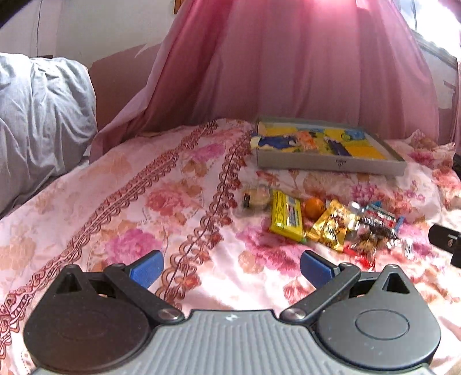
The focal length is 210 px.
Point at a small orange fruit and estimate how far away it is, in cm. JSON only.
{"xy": [315, 206], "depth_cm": 34.5}
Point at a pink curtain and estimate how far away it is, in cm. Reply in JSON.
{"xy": [302, 63], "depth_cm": 60.8}
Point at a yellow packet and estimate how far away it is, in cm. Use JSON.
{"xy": [286, 217], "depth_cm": 32.3}
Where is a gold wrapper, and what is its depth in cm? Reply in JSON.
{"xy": [334, 228], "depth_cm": 30.8}
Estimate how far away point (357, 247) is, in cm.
28.5
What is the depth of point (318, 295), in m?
0.07
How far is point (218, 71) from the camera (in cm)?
60.4
